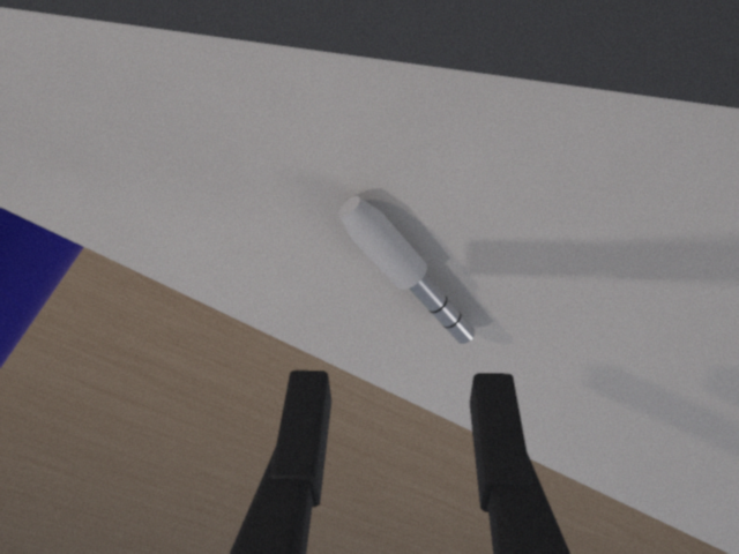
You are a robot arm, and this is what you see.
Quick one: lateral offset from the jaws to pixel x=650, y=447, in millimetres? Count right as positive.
97
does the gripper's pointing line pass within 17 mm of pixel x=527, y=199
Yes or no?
no
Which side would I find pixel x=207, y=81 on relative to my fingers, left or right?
left
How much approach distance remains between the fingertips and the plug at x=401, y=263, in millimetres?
33
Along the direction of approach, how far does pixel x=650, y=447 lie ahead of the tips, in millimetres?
42
